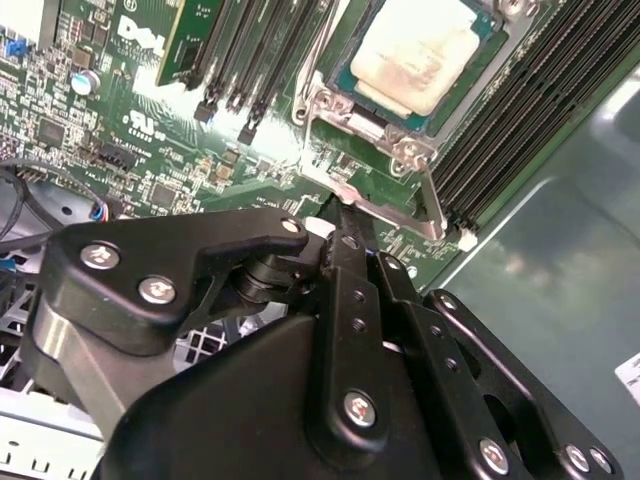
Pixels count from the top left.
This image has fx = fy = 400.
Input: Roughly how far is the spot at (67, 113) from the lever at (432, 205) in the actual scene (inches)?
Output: 7.1 in
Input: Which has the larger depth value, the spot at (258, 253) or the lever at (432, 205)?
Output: the lever at (432, 205)
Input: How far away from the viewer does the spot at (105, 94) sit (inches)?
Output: 7.1 in
